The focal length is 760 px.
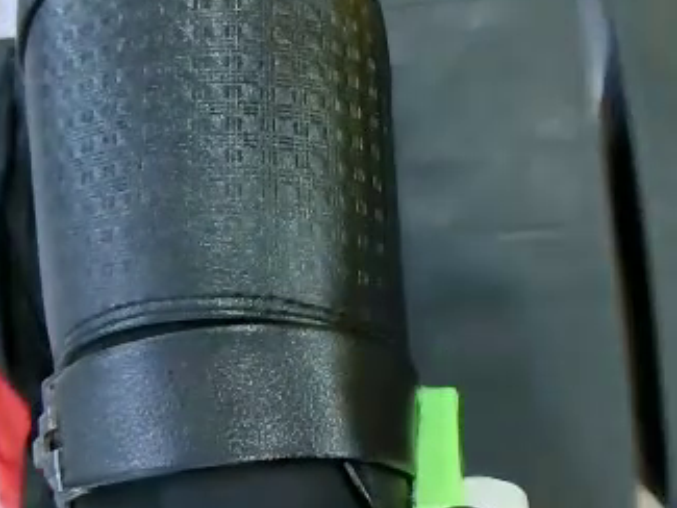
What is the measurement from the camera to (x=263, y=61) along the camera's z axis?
0.11m

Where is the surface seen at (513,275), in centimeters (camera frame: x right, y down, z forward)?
(7.2, 0.9, 30.8)

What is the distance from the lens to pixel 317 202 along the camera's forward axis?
4.44 inches

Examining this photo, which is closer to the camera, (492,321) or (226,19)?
(226,19)

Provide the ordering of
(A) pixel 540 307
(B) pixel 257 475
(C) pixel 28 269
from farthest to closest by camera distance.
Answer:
(C) pixel 28 269, (A) pixel 540 307, (B) pixel 257 475

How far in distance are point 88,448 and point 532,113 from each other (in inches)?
9.60

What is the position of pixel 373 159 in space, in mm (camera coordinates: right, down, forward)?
(6, -16, 123)

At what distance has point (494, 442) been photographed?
0.31m

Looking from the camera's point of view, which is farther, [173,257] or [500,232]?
[500,232]

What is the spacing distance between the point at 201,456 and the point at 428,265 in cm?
22.3

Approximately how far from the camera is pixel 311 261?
11.1 centimetres

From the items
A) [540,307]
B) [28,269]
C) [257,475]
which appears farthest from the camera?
[28,269]

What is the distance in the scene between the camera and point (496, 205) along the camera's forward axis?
30.8 cm

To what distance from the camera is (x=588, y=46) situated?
0.970 feet

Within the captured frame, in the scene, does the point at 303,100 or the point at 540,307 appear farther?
the point at 540,307

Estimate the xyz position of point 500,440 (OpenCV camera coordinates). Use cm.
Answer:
(6.9, 8.0, 31.3)

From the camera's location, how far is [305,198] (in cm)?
11.2

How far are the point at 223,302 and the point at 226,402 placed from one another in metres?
0.01

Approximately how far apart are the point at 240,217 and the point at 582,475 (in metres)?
0.25

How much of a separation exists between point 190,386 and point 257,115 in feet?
0.13

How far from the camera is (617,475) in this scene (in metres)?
0.30

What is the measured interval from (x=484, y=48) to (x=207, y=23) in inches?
8.49

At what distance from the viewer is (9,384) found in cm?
78.8
